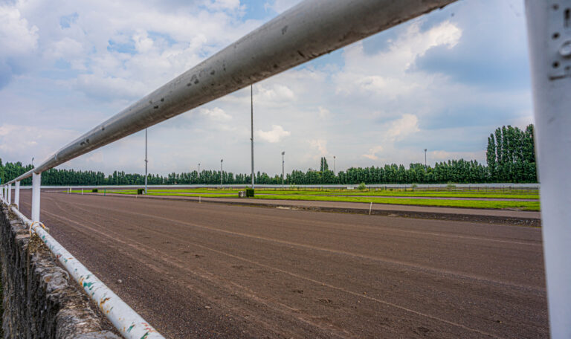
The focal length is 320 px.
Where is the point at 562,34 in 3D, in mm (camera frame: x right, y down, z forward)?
(441, -215, 512)

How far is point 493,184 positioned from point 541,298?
61.5 metres

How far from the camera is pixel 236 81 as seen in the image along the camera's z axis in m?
1.03

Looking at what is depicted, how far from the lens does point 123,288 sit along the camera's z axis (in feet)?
16.5

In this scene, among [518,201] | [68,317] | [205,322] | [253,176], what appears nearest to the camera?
[68,317]

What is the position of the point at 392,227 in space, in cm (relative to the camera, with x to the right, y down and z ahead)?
(377, 205, 1131)

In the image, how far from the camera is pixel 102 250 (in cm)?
769

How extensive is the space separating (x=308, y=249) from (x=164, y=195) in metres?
34.0

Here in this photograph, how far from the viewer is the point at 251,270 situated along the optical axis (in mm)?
5992

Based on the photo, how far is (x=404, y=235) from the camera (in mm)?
9789

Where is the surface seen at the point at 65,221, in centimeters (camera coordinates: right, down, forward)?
(-908, 216, 1326)

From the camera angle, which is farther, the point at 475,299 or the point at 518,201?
the point at 518,201

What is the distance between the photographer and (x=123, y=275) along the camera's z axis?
5730 millimetres

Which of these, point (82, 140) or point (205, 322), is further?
point (205, 322)

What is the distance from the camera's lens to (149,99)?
4.59 feet

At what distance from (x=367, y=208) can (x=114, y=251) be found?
42.7ft

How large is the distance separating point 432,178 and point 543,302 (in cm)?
7666

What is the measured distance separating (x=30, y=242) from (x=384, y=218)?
12.9 meters

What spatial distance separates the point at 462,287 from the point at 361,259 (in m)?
2.06

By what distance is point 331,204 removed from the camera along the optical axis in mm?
21047

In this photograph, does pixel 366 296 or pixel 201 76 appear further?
pixel 366 296

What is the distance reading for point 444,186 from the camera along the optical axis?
5812cm

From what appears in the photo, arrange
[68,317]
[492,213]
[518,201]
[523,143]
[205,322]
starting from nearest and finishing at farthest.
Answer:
1. [68,317]
2. [205,322]
3. [492,213]
4. [518,201]
5. [523,143]
